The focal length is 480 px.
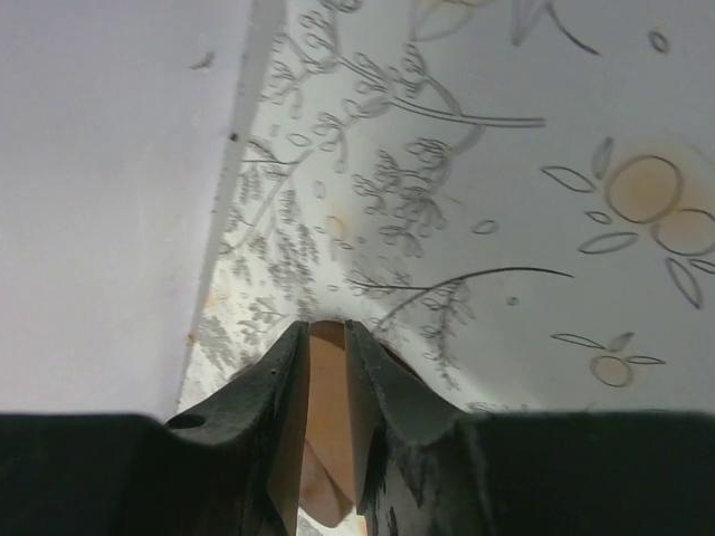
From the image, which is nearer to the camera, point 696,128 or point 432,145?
point 696,128

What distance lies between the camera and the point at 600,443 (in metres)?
0.033

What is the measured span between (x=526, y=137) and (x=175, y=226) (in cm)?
20.6

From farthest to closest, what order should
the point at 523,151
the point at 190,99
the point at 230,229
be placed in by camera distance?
the point at 230,229
the point at 190,99
the point at 523,151

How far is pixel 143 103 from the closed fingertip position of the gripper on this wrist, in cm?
10.5

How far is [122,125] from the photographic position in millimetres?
169

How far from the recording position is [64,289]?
0.760 feet

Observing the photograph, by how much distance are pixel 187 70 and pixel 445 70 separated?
0.350ft

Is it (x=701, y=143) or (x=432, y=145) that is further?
(x=432, y=145)

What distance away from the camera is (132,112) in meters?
0.167

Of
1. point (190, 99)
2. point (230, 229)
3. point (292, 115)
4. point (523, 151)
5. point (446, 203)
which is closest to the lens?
point (523, 151)

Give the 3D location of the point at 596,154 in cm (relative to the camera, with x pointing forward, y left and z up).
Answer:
(9.0, -4.3, 2.1)

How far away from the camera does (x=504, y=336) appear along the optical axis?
0.127m

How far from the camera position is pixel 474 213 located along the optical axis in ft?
0.382

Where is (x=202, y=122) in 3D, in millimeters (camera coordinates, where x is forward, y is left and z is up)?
(199, 65, 61)

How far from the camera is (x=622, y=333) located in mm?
102

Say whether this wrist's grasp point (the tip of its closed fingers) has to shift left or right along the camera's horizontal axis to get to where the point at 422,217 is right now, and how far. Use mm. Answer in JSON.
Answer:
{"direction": "right", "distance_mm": 27}

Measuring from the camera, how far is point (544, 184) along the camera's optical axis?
0.100m

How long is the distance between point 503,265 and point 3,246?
0.181 m

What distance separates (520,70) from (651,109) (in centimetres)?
2.4

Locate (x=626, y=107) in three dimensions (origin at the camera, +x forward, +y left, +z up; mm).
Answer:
(83, -45, 27)

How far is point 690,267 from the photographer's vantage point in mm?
87

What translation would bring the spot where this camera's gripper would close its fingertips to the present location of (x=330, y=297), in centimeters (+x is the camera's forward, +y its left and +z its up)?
(3.5, 0.1, 0.9)

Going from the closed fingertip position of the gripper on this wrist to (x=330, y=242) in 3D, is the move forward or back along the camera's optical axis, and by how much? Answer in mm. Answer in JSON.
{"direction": "forward", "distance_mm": 19}

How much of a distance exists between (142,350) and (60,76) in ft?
0.960

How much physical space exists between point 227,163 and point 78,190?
0.230ft

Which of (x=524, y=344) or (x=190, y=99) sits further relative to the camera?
(x=190, y=99)
